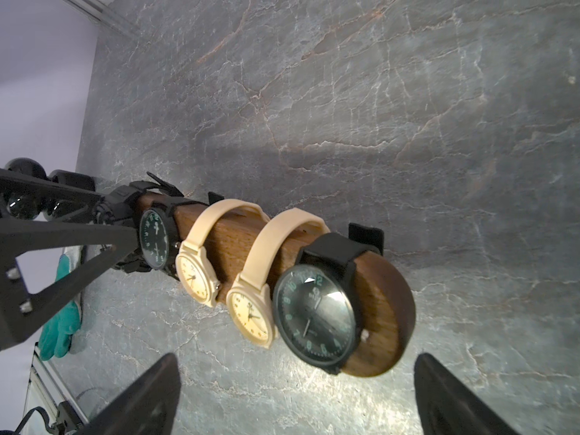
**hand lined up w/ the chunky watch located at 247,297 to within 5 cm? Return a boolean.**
true

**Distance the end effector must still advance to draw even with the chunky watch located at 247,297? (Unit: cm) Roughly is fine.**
approximately 3 cm

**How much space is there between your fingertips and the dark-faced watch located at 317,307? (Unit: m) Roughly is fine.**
approximately 0.02 m

